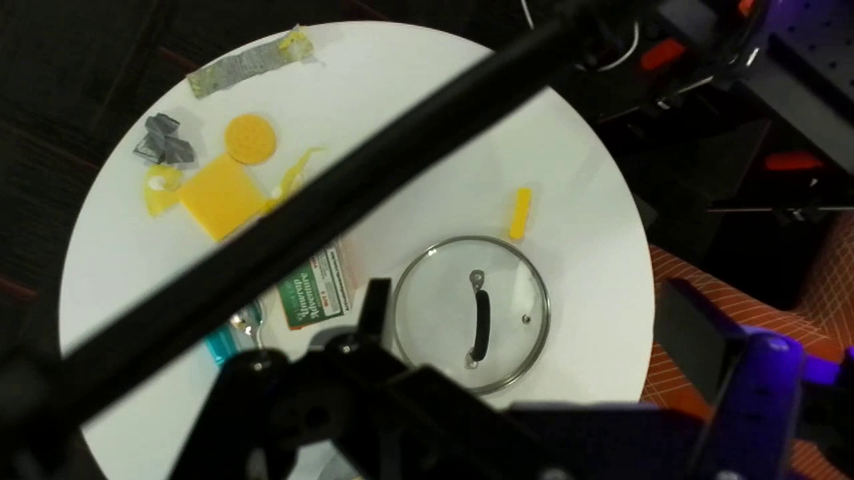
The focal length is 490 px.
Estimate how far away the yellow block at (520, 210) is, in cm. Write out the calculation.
Real size: about 5.5 cm
Opposite edges: (515, 240), (525, 188)
Size in the image = sqrt((525 - 515)^2 + (240 - 188)^2) = 53 px
Distance = focal length * real size / size in the image = 490 * 5.5 / 53 = 50.8 cm
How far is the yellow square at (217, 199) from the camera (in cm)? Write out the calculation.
Real size: about 6.4 cm
Opposite edges: (194, 216), (248, 177)
Size in the image = sqrt((248 - 194)^2 + (216 - 177)^2) = 67 px
Distance = focal length * real size / size in the image = 490 * 6.4 / 67 = 46.8 cm
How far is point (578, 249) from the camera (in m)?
0.527
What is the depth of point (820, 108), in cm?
44.6
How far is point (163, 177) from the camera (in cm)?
46.3
